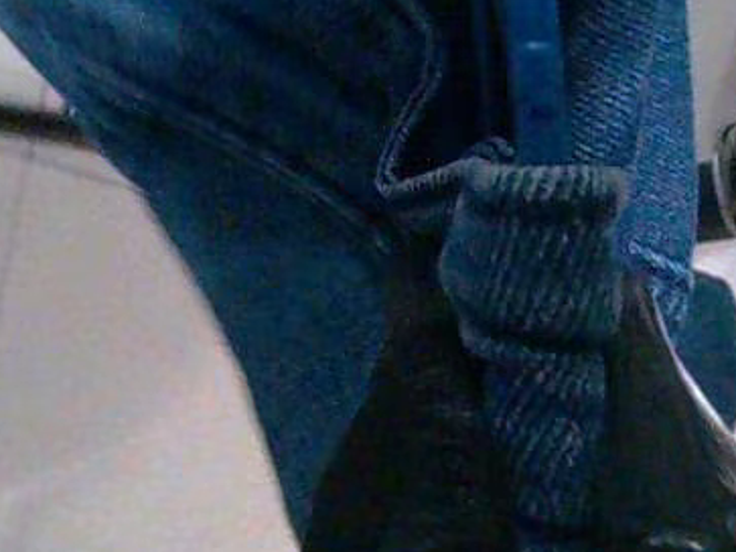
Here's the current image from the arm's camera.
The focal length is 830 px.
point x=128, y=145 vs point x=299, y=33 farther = point x=128, y=145
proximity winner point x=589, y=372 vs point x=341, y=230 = point x=589, y=372
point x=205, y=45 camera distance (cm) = 13.0
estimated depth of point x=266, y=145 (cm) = 13.0
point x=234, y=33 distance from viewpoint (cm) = 12.7
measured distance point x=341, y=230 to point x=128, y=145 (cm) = 4.4
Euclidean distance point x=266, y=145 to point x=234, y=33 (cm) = 1.8
